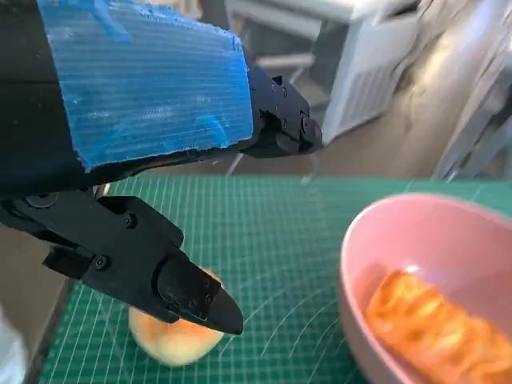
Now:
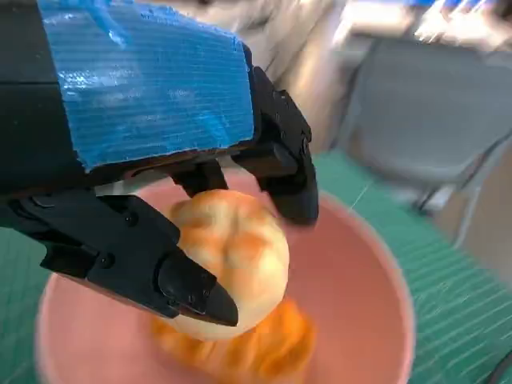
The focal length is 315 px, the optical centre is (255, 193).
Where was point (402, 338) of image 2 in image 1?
out of view
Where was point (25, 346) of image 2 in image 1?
[256, 293]
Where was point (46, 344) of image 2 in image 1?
[353, 315]
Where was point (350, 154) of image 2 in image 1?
[486, 172]
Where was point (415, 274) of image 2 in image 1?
out of view
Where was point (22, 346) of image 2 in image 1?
[253, 291]
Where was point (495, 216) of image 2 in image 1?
out of view
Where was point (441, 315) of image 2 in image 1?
out of view
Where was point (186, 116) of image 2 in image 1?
on the gripper
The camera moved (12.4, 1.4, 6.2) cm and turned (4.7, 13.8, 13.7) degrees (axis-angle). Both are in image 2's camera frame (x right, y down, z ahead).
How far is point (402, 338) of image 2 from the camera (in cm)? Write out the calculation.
Same point in image 1: out of view, so can't triangulate
Depth by eye ≈ 15.6 cm
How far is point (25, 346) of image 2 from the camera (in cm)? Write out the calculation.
Same point in image 1: (256, 293)
Lens distortion: small
Corrected for the turn = (256, 293) rotated by (-4.7, -13.8, -13.7) degrees = (207, 330)
Shift in x = 207 - 25 = 182 px
Pixels from centre = 207 - 255 = -48 px
Depth = (focal length × move right - pixels from centre × move ahead) / shift = (315 × 12.4 - (-48) × 6.2) / 182 = (3906 - (-297.6)) / 182 = 4203.6 / 182 = 23.1 cm
